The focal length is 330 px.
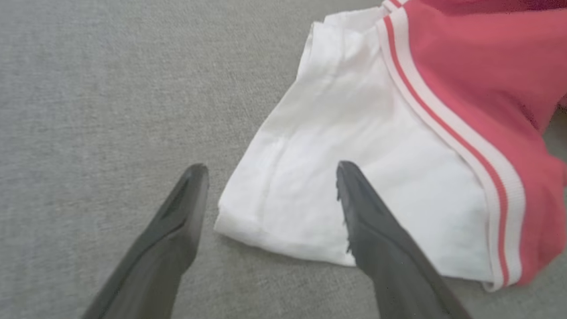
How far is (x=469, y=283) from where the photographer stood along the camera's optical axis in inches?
5.69

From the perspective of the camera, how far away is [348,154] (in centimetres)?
15.9

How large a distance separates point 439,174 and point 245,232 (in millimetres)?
93

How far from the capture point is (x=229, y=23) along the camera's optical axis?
21.1 centimetres

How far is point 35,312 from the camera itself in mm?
96

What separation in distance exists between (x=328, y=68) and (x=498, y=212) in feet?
0.320

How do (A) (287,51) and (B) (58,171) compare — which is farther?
(A) (287,51)

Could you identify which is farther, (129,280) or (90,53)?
(90,53)

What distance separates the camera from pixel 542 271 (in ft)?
0.522

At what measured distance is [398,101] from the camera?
18.0cm

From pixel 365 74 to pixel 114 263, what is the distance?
144 mm

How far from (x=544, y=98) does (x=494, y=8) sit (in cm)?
5.9

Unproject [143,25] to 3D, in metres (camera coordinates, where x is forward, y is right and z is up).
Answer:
(0.190, -0.084, 0.081)

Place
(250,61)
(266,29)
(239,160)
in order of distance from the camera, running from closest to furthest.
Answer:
1. (239,160)
2. (250,61)
3. (266,29)

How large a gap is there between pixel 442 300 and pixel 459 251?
0.281 ft

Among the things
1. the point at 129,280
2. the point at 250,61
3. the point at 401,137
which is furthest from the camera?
the point at 250,61

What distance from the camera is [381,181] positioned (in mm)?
155

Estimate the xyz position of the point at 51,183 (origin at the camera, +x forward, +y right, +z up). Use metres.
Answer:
(0.119, -0.087, -0.009)

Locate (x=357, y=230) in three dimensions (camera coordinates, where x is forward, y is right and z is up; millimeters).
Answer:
(85, 19, -18)

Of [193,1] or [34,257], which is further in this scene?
[193,1]

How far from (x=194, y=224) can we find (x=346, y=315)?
0.072m

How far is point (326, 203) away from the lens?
14.2cm

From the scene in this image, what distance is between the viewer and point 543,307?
149 millimetres
